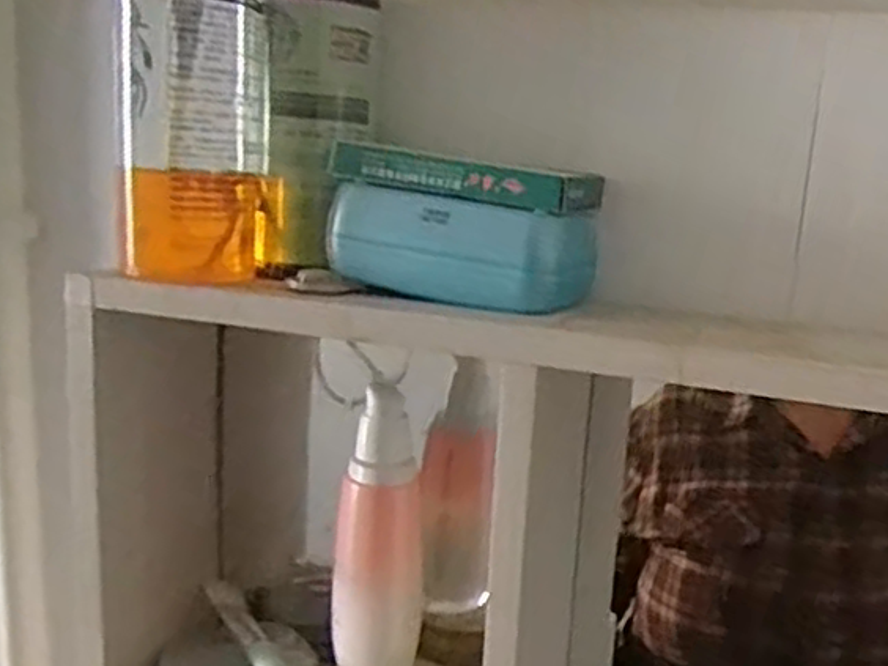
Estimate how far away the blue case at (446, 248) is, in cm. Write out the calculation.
Edge pixels: (326, 234), (595, 272)
Real size ≈ 11.8 cm
Size in the image = √((595 − 326)² + (272 − 234)²) = 272 px
Focal length ≈ 960 px
Distance from the camera = focal length × real size ÷ size in the image = 960 × 11.8 ÷ 272 = 41.6 cm
